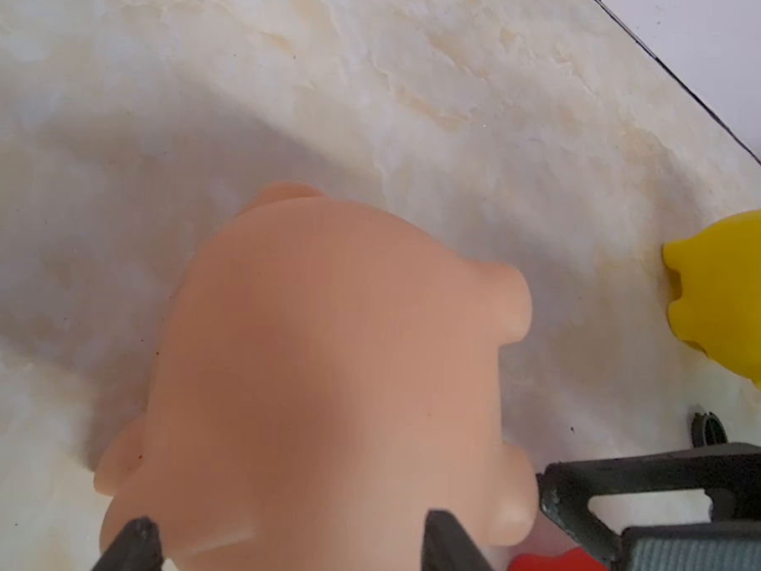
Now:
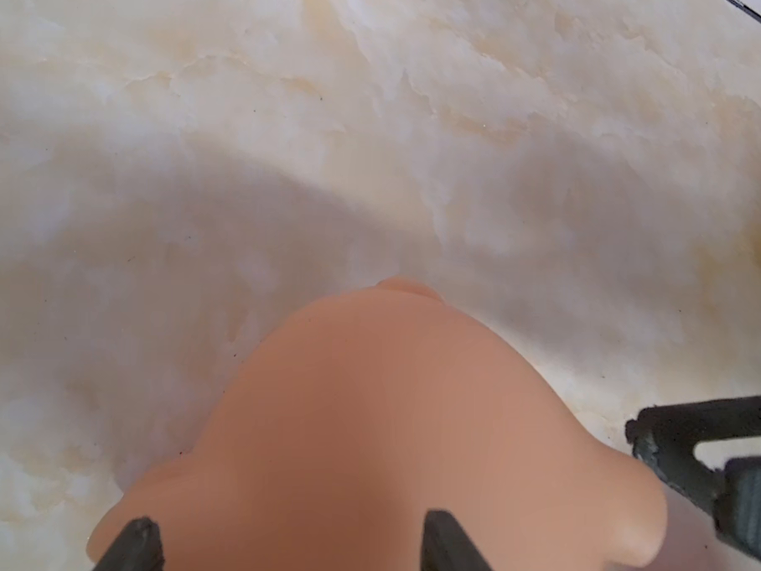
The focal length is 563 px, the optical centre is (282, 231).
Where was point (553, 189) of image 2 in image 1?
[485, 176]
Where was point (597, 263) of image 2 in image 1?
[515, 245]
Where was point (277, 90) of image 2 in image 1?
[256, 40]
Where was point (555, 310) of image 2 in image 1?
hidden
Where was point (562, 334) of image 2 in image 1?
hidden
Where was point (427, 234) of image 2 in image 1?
[375, 192]
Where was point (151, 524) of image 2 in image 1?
on the gripper
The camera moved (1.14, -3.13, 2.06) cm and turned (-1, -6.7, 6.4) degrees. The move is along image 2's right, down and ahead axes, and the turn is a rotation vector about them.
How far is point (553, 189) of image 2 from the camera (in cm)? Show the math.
Same point in image 1: (485, 176)
Lens distortion: small
Without the rotation = (485, 176) rotated by (1, 6.7, -6.4) degrees = (555, 136)
Parallax in y = 136 − 189 = -53 px
Pixels from centre = 136 − 231 = -95 px
Depth = (focal length × move down − pixels from centre × move ahead) / parallax = (563 × (-3.13) − (-95) × 2.06) / (-53) = (-1762.19 − (-195.7)) / (-53) = -1566.49 / (-53) = 29.6 cm
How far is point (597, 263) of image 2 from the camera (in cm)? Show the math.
Same point in image 1: (515, 245)
Lens distortion: small
Without the rotation = (515, 245) rotated by (1, 6.7, -6.4) degrees = (596, 204)
Parallax in y = 204 − 263 = -59 px
Pixels from centre = 204 − 231 = -27 px
Depth = (focal length × move down − pixels from centre × move ahead) / parallax = (563 × (-3.13) − (-27) × 2.06) / (-59) = (-1762.19 − (-55.62)) / (-59) = -1706.57 / (-59) = 28.9 cm
